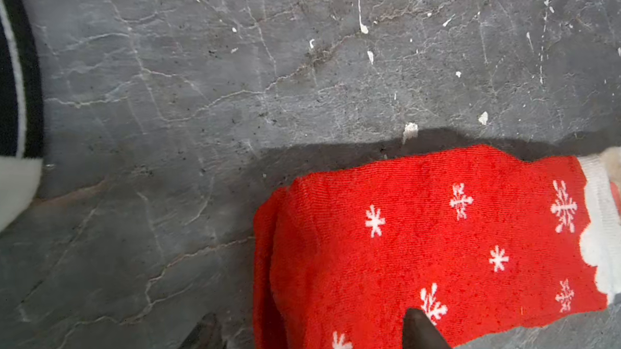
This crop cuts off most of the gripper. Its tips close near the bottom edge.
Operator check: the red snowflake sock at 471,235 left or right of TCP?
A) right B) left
A)
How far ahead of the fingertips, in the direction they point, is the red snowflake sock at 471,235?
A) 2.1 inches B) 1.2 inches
A)
